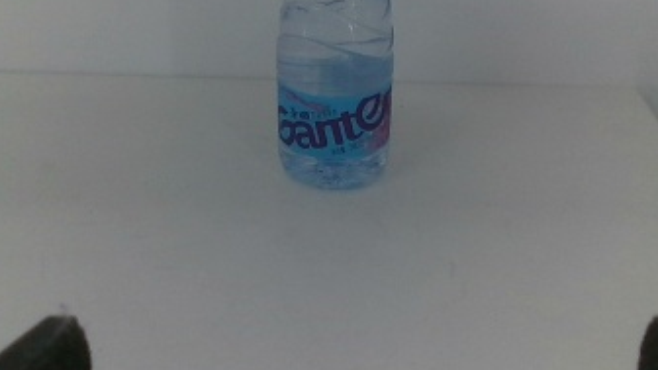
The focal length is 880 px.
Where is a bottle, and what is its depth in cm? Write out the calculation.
Location: (337, 32)
Opposite edges: (279, 35), (392, 35)
Apparent size = 392 - 279 = 113 px
True size ≈ 6.3 cm
Distance from the camera = focal length · true size / apparent size = 880 · 6.3 / 113 = 49.1 cm
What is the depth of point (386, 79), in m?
0.500
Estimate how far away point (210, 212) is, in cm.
49.1
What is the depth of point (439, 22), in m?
0.630
